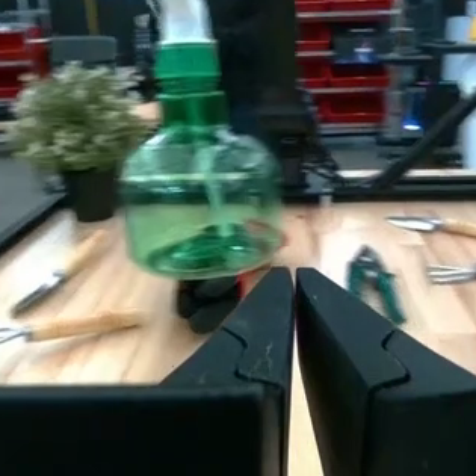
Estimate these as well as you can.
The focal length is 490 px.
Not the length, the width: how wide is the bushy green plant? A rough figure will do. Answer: 15 cm.
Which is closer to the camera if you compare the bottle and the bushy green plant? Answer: The bottle.
